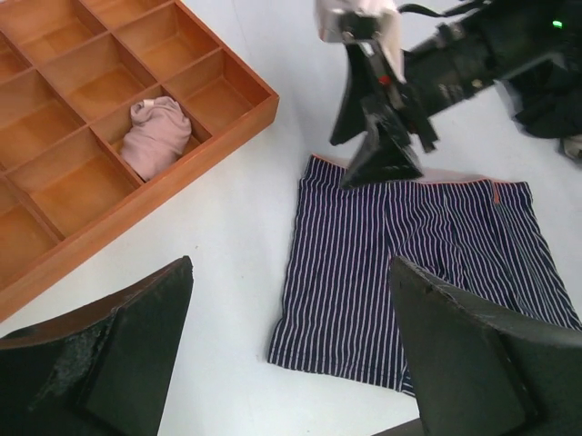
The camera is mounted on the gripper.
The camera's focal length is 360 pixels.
> Advance the TCP 200 mm along its approach direction: would it remain short of the orange compartmented plastic tray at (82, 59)? Answer yes or no.
yes
> Given the gripper's current pointing direction, how far ahead of the fingertips is the cloth at (156, 140) (millimetres)?
205 mm
> How far is the cloth at (156, 140) laterally from where the fingertips are (millimetres)?
134 mm left
